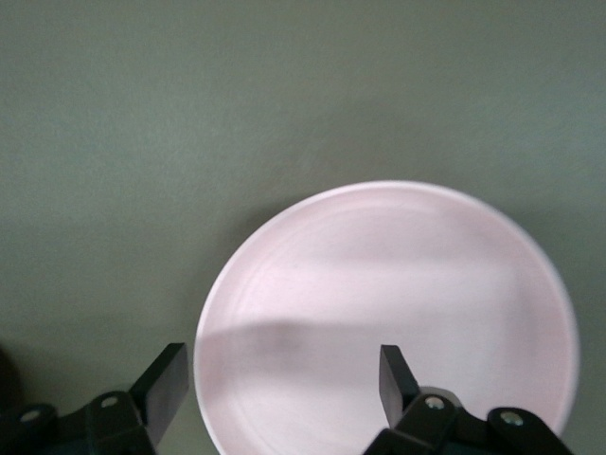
remaining TCP advance to the pink plate near (418, 267)? Around 5.2 centimeters forward.
Is the gripper currently to the right of the pink plate near (418, 267), so that it must move left? no
